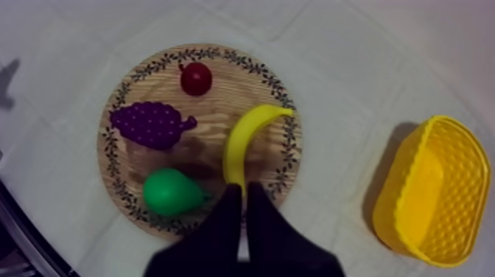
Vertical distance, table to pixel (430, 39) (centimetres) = 3.8
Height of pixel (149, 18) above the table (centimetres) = 0.0
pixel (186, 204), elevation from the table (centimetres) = 4.0
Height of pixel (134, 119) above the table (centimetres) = 4.5
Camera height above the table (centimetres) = 40.6
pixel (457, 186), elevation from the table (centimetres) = 3.6
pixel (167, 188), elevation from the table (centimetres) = 5.7
